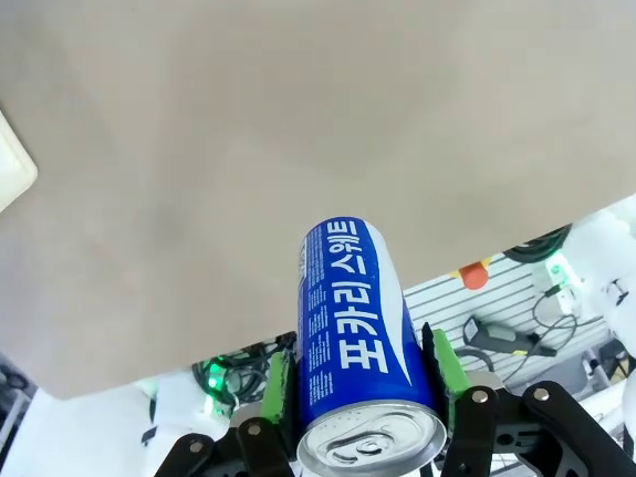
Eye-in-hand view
| point (189,231) depth from viewpoint | 17.0 inches. |
| point (407,390) / point (605,79) distance | 16.5 inches. |
| closer: point (62,263) or point (407,390) | Point (407,390). |
| camera-to-point (229,137) distance | 14.7 inches. |
| depth of point (605,79) | 12.9 inches. |
| point (229,137) distance from point (62,263) | 11.6 inches. |
| point (529,167) distance to camera | 15.3 inches. |
| straight-line distance point (529,167) to point (607,33) | 7.1 inches. |
